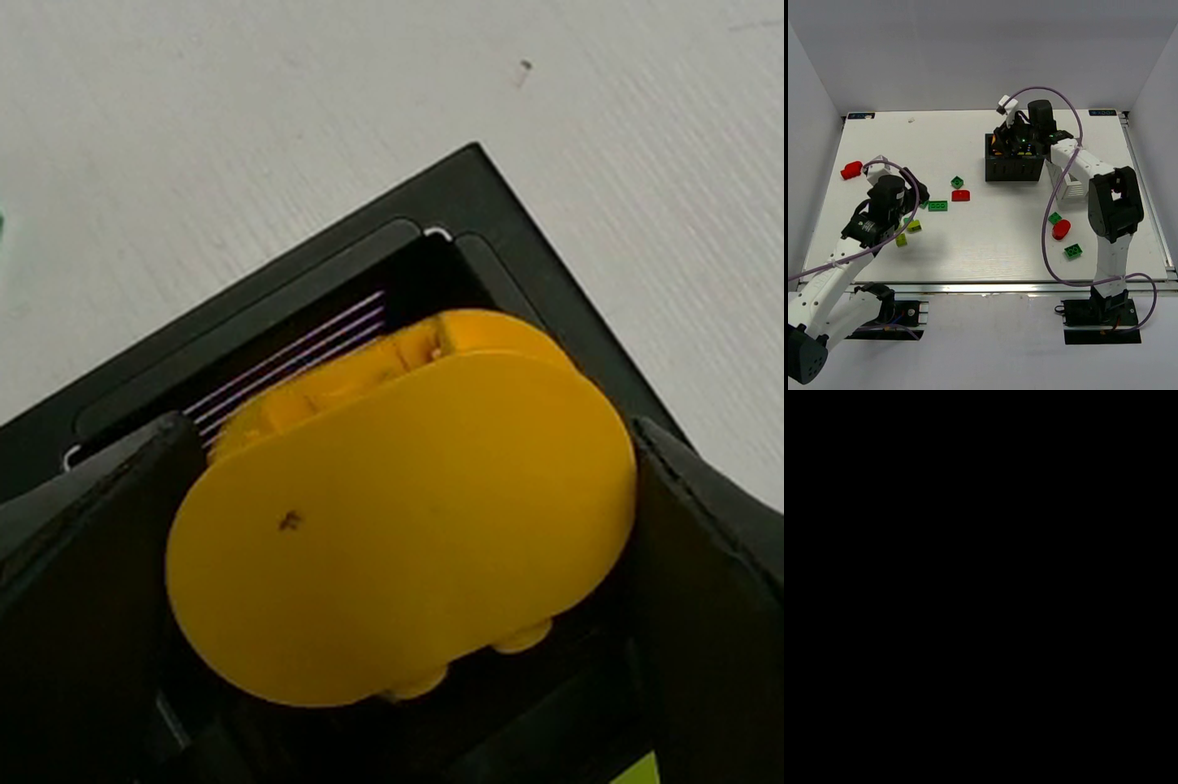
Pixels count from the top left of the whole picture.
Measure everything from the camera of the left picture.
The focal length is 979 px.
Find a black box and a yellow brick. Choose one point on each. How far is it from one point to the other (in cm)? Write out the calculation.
Black box: at (224, 329), depth: about 16.7 cm
Yellow brick: at (400, 526), depth: about 12.3 cm
Offset in the image plane: about 4.0 cm
Depth offset = 16.7 - 12.3 = 4.4 cm
Straight-line distance = sqrt(offset in the image plane^2 + depth offset^2) = sqrt(4.0^2 + 4.4^2) = 5.9 cm
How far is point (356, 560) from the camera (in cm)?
12.3
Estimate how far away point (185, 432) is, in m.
0.145
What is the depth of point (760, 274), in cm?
31.5
